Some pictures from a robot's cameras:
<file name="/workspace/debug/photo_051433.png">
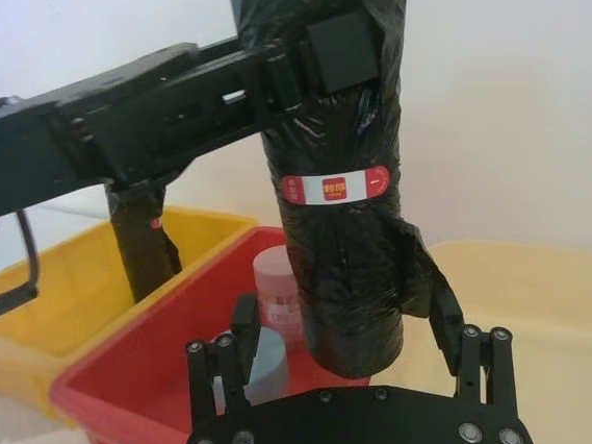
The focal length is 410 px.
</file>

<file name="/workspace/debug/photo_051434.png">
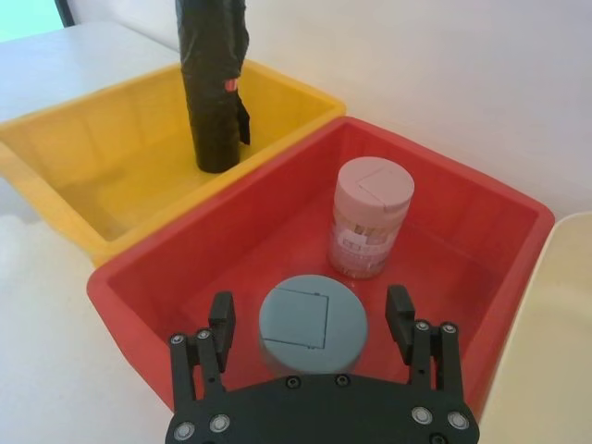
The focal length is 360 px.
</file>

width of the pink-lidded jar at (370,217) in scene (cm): 5
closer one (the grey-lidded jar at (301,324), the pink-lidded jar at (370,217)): grey-lidded jar
